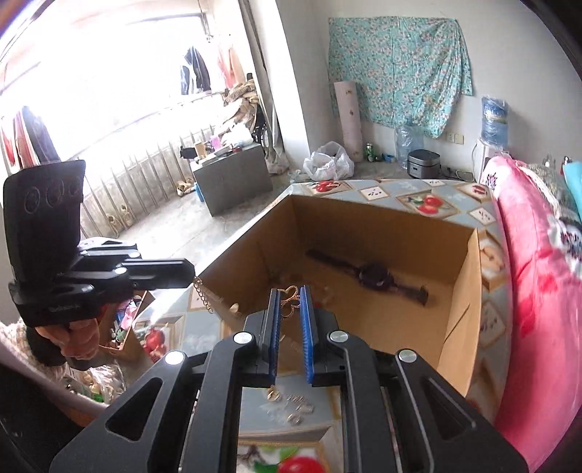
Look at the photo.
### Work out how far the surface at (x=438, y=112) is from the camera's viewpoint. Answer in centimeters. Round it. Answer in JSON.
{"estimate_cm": 136}

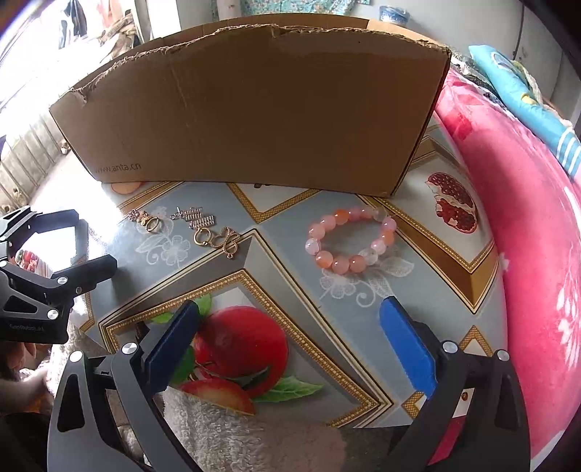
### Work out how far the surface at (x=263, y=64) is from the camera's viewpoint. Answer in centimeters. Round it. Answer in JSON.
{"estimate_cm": 8}

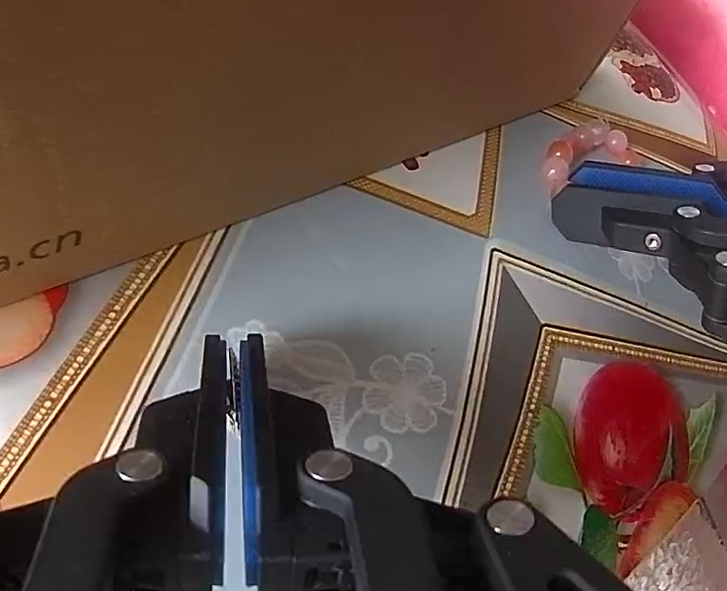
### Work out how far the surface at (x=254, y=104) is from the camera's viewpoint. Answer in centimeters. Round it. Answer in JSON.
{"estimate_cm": 11}

